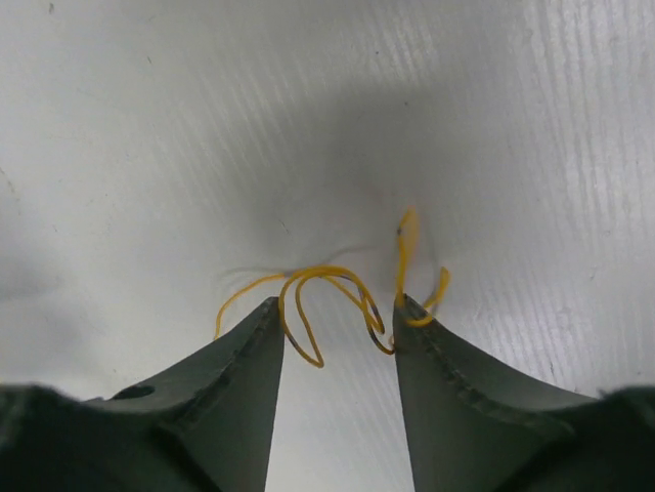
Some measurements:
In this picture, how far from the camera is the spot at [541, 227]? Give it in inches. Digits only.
5.3
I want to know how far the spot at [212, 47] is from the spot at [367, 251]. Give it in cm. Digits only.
8.2
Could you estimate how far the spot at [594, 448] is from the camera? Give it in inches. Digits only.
1.4
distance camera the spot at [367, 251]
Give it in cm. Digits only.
15.4
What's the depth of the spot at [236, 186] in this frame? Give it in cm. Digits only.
15.7
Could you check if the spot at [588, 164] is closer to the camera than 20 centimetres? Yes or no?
Yes.
